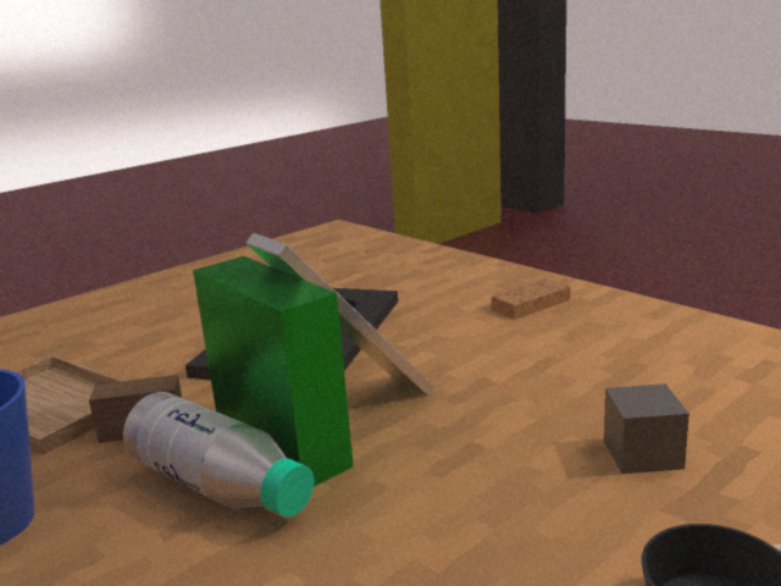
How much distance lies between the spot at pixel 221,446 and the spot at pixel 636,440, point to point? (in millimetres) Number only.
247
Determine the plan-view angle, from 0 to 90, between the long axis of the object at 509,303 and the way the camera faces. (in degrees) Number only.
58
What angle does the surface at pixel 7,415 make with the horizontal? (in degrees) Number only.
82
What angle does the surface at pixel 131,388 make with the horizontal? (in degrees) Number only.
1
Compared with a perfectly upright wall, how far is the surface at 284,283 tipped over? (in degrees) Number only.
90
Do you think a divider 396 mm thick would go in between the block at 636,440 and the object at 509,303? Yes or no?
no
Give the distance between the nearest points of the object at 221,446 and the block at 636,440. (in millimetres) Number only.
186
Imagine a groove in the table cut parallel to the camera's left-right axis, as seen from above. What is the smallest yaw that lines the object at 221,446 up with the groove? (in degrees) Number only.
38
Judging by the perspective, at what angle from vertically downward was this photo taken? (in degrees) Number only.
69
